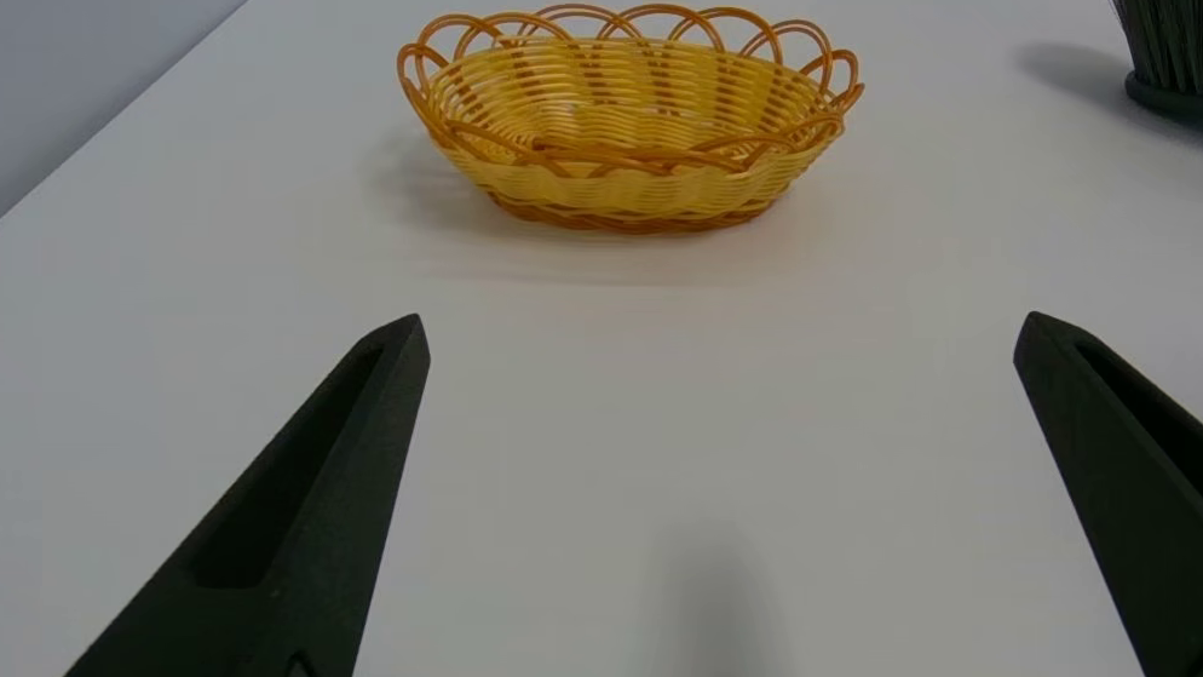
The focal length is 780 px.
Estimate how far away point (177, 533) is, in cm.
21.1
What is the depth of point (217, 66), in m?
0.441
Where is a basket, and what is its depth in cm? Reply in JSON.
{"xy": [628, 122], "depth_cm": 35.5}
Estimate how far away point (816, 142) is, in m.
0.298
